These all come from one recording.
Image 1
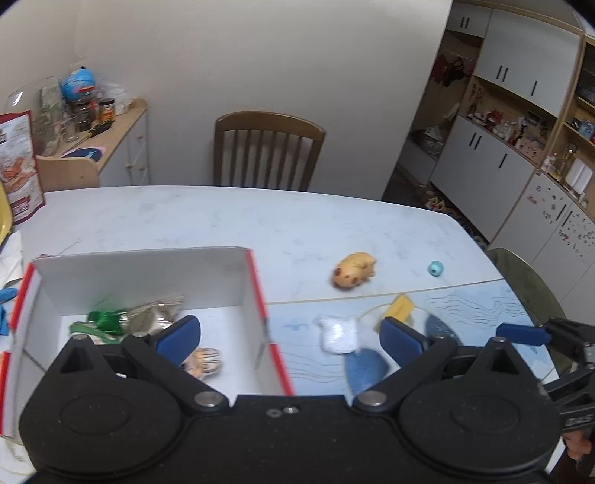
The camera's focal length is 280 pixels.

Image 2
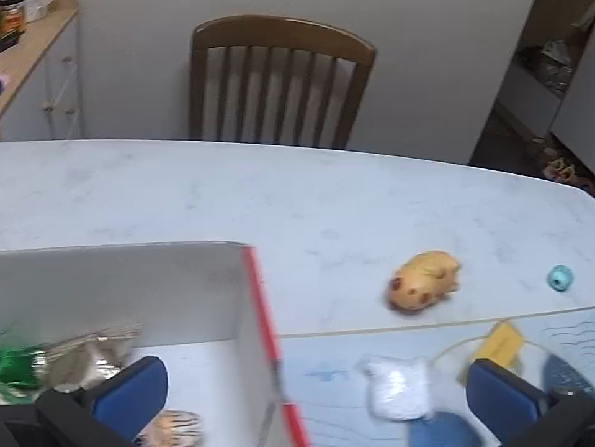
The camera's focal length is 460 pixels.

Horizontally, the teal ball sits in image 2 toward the right.
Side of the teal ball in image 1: right.
